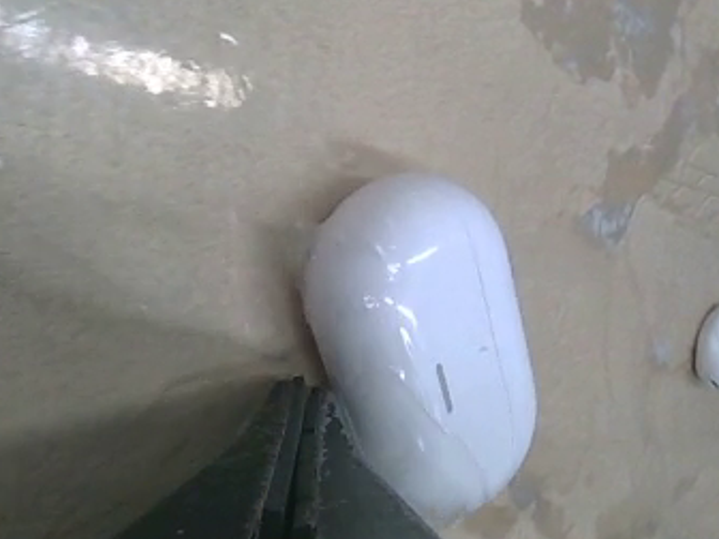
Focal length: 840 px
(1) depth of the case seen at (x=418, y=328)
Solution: 139 millimeters
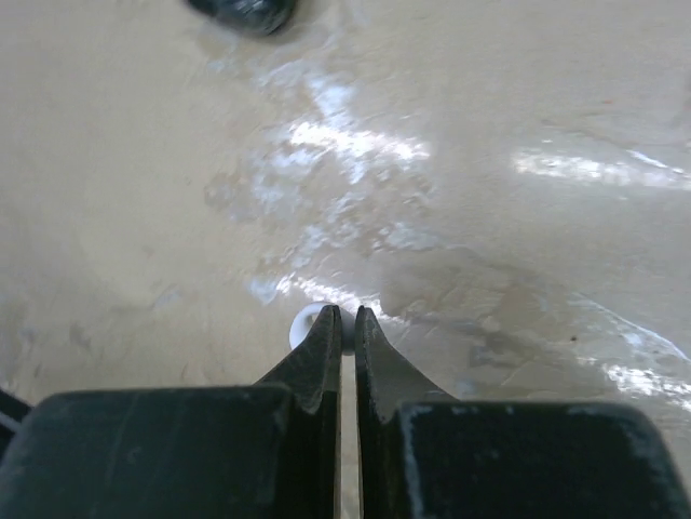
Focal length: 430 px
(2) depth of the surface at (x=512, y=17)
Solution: 162 millimeters
